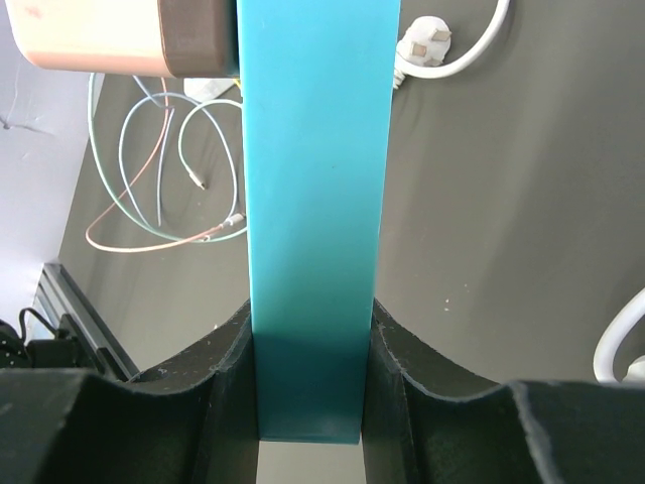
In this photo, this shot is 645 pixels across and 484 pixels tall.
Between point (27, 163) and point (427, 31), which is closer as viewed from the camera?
point (427, 31)

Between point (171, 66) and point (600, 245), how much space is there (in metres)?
0.209

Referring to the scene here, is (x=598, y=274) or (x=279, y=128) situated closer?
(x=279, y=128)

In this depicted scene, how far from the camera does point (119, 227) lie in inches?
23.15

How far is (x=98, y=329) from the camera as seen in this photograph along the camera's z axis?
1.953ft

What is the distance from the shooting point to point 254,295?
0.097m

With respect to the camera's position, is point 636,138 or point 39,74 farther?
point 39,74

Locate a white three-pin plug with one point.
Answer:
[423, 42]

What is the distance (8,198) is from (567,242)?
0.905 m

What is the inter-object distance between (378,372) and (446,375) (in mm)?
18

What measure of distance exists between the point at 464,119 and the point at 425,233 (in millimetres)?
77

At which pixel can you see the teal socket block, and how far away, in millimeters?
(314, 151), 84 millimeters

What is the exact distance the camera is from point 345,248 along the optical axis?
0.301 ft

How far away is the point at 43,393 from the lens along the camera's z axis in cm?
3.3

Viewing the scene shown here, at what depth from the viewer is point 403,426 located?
61 mm

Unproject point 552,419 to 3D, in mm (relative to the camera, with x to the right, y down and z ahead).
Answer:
(19, 14, 32)

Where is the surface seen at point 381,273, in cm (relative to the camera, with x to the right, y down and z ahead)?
(4.2, 2.0, 27.9)

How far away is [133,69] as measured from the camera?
8.9 cm

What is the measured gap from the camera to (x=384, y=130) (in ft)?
0.270
